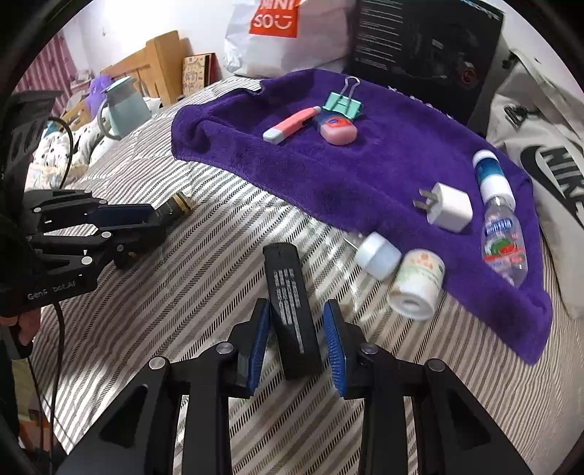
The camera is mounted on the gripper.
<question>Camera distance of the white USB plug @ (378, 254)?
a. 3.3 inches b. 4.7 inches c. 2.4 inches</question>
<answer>b.</answer>
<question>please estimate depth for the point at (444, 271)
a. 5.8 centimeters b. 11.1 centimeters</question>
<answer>b.</answer>
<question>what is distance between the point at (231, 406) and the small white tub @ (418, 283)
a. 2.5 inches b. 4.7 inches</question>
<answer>b.</answer>
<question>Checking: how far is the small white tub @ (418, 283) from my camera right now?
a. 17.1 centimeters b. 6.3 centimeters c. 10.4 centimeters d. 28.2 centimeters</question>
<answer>c.</answer>
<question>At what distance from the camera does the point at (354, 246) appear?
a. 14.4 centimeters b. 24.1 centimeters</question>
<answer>a.</answer>
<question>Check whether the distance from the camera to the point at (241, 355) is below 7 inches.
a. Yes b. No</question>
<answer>a.</answer>
